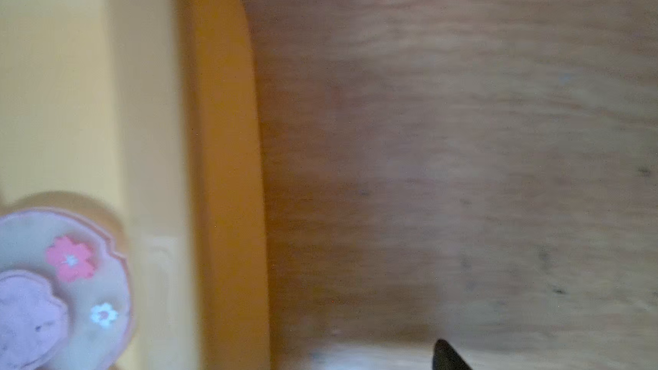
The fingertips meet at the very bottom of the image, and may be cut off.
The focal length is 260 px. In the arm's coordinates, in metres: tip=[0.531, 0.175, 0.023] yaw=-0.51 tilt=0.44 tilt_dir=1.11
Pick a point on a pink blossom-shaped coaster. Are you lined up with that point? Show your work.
Pink blossom-shaped coaster: pixel (50, 298)
Going straight down, the gripper lands at: (340, 345)
Offset right in the image ≈ -0.114 m
Offset up in the image ≈ 0.018 m
Image right, in the arm's axes = (cos(yaw), sin(yaw)) = (cos(-0.51), sin(-0.51)) = (0.873, -0.488)
Image up, in the arm's axes = (-sin(yaw), cos(yaw)) = (0.488, 0.873)
Move = offset right · image right + offset up · image up = -0.114 · (0.873, -0.488) + 0.018 · (0.488, 0.873) = (-0.091, 0.071) m
Target = tip + move = (0.531, 0.175) + (-0.091, 0.071) = (0.440, 0.246) m
Distance to move = √((-0.091)² + 0.071²) = 0.115 m
Lined up (within 0.02 m)? 0.115 ≥ 0.02, so no
